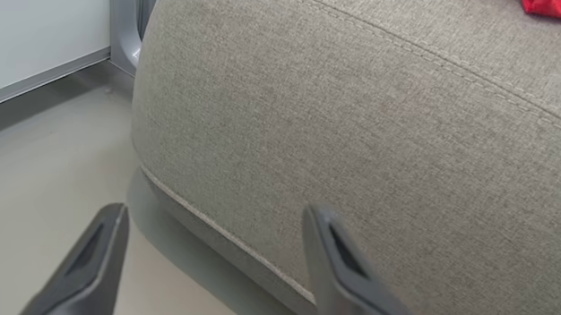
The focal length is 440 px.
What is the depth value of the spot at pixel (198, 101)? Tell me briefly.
Roughly 0.351 m from the viewpoint.

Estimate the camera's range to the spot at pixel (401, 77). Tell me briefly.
Somewhere near 0.288 m.

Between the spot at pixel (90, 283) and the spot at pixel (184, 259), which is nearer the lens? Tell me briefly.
The spot at pixel (90, 283) is the nearer one.

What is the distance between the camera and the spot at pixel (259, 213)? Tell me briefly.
The spot at pixel (259, 213) sits about 0.366 m away.

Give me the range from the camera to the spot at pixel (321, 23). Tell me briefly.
It's 0.304 m away.

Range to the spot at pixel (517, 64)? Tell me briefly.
Close to 0.282 m.

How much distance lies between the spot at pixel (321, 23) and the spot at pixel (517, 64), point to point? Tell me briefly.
Around 0.117 m.

